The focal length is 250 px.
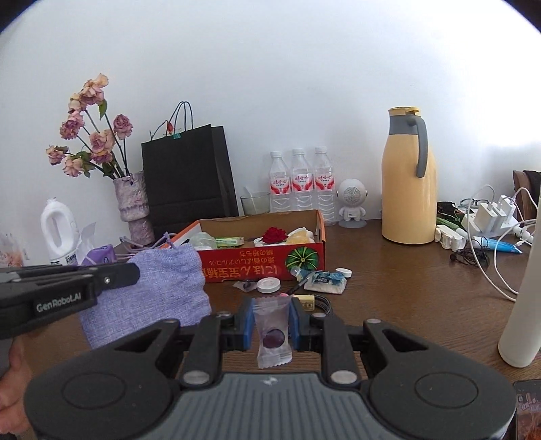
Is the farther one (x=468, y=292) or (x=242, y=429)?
(x=468, y=292)

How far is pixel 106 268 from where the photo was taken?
155mm

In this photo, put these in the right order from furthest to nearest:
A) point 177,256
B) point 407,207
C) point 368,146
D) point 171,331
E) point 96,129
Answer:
point 96,129 > point 368,146 > point 407,207 > point 177,256 > point 171,331

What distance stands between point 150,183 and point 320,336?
0.735m

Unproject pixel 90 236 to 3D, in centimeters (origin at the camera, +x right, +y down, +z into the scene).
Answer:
(-47.4, -1.9, 53.3)

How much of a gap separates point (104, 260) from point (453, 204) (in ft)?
3.258

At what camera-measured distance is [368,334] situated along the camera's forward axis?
82 millimetres

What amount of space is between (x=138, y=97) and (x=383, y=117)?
31.82 inches

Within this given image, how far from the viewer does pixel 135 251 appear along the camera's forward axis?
2.293 feet

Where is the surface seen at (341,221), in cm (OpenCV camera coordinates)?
(20.2, -6.4, 70.7)

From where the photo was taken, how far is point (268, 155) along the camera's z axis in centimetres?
71.1

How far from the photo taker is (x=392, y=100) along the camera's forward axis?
592 mm

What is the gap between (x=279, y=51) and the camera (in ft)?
1.918

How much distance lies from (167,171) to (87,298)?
2.058 ft

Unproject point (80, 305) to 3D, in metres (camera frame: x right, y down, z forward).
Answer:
(-0.108, 0.035, 0.108)

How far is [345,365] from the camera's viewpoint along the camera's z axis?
62 mm

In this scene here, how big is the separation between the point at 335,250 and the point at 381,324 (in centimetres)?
47.5

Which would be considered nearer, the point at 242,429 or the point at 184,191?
the point at 242,429

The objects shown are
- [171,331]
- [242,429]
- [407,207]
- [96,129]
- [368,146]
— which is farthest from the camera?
[96,129]

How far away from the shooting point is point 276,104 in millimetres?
651

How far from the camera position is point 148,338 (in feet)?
0.256

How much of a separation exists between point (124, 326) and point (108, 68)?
1.024m

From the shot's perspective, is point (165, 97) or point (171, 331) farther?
point (165, 97)
